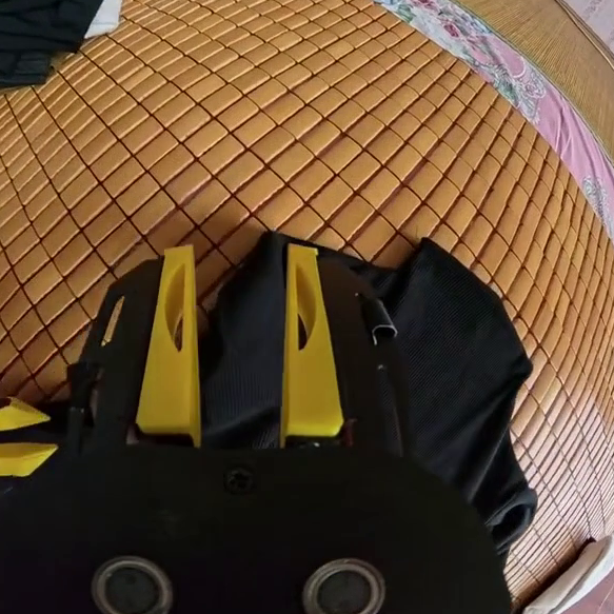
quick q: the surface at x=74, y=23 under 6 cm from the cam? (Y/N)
N

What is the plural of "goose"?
Geese

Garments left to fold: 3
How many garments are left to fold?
3 garments

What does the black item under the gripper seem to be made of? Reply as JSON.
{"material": "fabric"}

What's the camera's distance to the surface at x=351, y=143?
23.1 cm

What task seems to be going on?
Handling or folding black clothing

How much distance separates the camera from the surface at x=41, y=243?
17.9 cm

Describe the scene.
A black gripper with yellow fingers is held over a piece of black ribbed fabric on a mat of tan rectangular tiles. More dark fabric lies at the top left. Pink floral cloth shows along the upper right edge.

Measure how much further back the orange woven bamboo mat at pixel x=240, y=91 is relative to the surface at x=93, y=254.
2.9 cm

